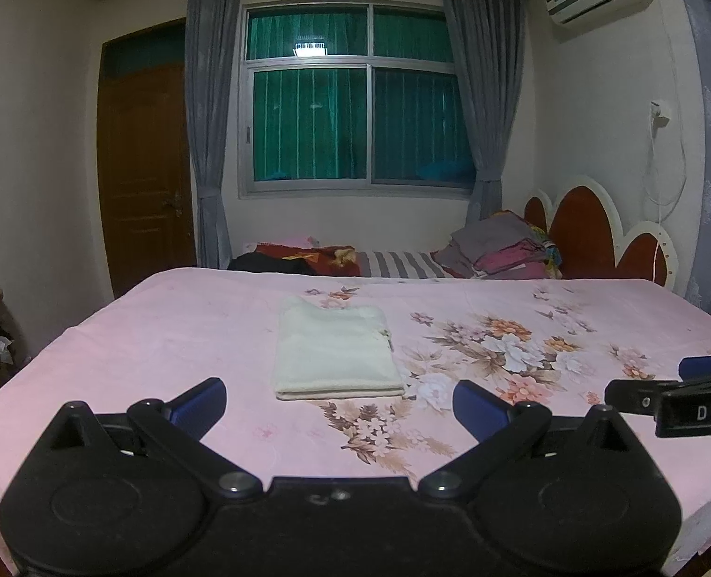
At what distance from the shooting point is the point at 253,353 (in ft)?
1.783

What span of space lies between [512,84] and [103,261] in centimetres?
318.6

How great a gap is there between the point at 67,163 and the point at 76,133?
0.768ft

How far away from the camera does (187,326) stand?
60.7 centimetres

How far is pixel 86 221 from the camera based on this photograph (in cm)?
193.3

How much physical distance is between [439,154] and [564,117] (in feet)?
2.932

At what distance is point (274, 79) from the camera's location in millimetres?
1924

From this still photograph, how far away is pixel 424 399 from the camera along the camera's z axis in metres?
0.447

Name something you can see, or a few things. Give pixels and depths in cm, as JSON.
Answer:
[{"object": "brown door", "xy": [146, 168], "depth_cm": 194.7}, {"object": "cream garment", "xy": [332, 350], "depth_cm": 52.3}, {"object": "pink floral bed sheet", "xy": [161, 327], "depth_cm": 59.4}]

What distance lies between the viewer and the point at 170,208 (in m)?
2.049

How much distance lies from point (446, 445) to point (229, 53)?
7.629 feet

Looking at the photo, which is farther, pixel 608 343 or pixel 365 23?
pixel 365 23

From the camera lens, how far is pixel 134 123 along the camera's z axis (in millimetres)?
1834

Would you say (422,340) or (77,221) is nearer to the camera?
(422,340)

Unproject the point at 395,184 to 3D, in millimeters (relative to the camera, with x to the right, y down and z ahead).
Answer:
(261, -684, 2202)

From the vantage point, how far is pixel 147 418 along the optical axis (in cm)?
7.9

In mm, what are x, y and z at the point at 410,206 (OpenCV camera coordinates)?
(360, -538, 2212)

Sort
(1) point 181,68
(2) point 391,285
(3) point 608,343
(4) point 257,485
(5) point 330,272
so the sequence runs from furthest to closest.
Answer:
(1) point 181,68
(5) point 330,272
(2) point 391,285
(3) point 608,343
(4) point 257,485
